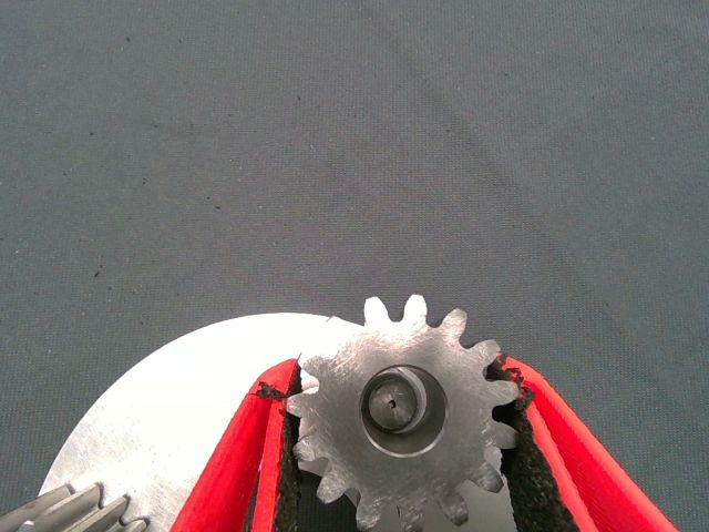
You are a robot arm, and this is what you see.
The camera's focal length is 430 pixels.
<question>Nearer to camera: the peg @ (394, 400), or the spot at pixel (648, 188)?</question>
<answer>The peg @ (394, 400)</answer>
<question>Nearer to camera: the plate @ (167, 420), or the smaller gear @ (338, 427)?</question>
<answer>The smaller gear</answer>
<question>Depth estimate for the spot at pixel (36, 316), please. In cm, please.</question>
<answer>12.9 centimeters</answer>
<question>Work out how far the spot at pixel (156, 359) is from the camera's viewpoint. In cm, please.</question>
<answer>12.5 centimeters</answer>
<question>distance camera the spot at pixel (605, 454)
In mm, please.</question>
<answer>65 millimeters</answer>
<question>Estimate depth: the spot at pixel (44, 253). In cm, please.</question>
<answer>13.2 centimeters</answer>
